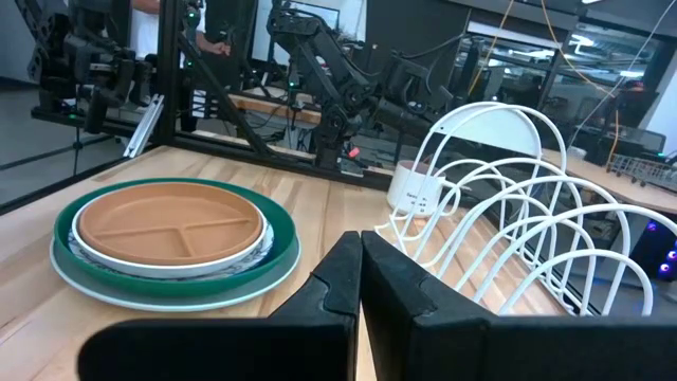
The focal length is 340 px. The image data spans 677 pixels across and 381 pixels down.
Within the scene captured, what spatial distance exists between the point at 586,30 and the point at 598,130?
1.376 m

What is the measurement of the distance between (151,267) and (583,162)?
12.563 ft

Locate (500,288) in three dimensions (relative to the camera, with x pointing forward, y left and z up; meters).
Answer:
(0.481, -0.230, -0.141)

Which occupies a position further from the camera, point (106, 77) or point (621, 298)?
point (621, 298)

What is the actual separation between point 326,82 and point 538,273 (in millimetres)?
563

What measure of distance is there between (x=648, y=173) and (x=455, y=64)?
2.357 m

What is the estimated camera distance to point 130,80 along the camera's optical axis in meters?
0.624

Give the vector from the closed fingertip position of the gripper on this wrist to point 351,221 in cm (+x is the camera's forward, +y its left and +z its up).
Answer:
(47.8, -1.4, -3.9)

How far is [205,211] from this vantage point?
0.450 meters

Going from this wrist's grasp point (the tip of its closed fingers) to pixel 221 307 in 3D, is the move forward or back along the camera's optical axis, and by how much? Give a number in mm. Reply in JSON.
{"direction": "forward", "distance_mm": 208}

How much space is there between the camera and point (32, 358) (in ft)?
0.808

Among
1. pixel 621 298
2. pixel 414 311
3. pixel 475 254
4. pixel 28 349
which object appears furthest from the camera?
pixel 621 298

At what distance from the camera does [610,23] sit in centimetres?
391.7

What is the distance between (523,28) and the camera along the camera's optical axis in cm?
419.2

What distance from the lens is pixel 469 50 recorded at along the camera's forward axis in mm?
4284

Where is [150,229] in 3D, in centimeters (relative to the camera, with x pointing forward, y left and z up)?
(38.4, 20.8, -4.6)

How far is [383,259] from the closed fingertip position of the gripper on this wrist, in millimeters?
26

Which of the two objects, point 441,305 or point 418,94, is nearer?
point 441,305

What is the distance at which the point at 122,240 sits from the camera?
355 millimetres

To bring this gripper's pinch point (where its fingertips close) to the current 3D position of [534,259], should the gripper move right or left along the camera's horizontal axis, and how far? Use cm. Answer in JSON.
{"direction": "right", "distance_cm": 29.6}

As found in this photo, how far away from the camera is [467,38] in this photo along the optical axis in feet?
14.043

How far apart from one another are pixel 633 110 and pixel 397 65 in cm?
440.9

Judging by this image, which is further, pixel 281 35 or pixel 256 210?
pixel 281 35

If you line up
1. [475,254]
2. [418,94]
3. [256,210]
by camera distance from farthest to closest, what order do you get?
1. [418,94]
2. [475,254]
3. [256,210]

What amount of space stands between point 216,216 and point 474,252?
1.357ft

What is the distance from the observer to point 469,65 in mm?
4315

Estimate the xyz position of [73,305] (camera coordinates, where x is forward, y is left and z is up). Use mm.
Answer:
(295, 228, -102)
